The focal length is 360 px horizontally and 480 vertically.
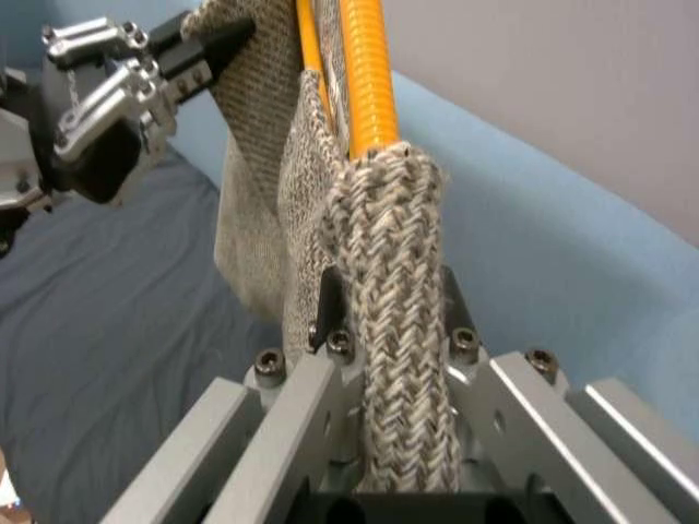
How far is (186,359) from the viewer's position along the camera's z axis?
0.612 meters

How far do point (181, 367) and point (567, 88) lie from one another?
2.425 feet

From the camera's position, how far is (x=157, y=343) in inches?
24.41

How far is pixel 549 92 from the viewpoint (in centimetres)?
60.4

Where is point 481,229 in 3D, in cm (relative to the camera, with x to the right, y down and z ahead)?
(23.5, -4.5, 61.6)

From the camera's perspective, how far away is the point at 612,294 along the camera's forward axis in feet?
1.733

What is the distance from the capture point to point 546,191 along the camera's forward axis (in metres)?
0.577

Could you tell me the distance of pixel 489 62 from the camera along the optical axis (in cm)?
63.8

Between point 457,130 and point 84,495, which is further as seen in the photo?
point 457,130

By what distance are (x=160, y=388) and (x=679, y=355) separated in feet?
2.494

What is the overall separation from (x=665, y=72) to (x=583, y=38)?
115mm

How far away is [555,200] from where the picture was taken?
0.568 metres

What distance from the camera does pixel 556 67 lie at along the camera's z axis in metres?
0.584

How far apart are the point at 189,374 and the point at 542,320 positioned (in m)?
0.604

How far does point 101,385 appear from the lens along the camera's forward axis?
0.554m

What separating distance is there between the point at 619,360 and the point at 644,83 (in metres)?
0.318

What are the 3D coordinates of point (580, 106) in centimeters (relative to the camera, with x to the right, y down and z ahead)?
(39.3, -19.8, 58.9)

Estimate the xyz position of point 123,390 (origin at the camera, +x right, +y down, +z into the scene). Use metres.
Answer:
(-0.353, 0.150, 0.558)

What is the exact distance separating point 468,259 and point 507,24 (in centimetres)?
30.7
